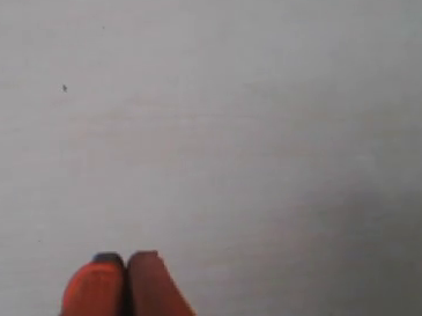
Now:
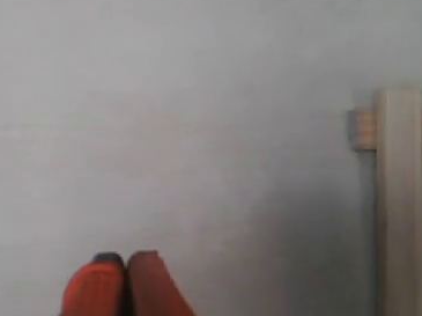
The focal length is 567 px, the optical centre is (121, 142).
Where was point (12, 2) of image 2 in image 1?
[175, 9]
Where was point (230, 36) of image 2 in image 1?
[375, 27]
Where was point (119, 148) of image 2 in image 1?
[273, 132]
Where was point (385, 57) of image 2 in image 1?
out of view
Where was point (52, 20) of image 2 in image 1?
[210, 22]
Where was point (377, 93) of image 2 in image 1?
out of view
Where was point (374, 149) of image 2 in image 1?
out of view
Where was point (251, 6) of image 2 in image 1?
out of view
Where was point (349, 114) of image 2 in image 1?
out of view
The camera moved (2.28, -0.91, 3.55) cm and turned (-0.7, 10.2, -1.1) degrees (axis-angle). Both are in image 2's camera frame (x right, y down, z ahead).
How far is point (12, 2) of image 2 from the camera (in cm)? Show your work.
In image 1: (175, 9)
Lens distortion: small
With the camera's turn undone = (175, 9) rotated by (0.7, -10.2, 1.1) degrees = (76, 2)
Disparity in x = 76 − 12 = 64 px
Pixels from centre = 76 − 121 = -45 px
Depth = (focal length × move right − pixels from centre × move ahead) / disparity = (567 × 2.28 − (-45) × 3.55) / 64 = (1292.76 − (-159.75)) / 64 = 1452.51 / 64 = 22.7 cm
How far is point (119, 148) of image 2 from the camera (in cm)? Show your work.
In image 1: (273, 132)
Lens distortion: small
With the camera's turn undone = (273, 132) rotated by (0.7, -10.2, 1.1) degrees = (169, 127)
Disparity in x = 169 − 119 = 50 px
Pixels from centre = 169 − 121 = 48 px
Depth = (focal length × move right − pixels from centre × move ahead) / disparity = (567 × 2.28 − 48 × 3.55) / 50 = (1292.76 − 170.4) / 50 = 1122.36 / 50 = 22.4 cm
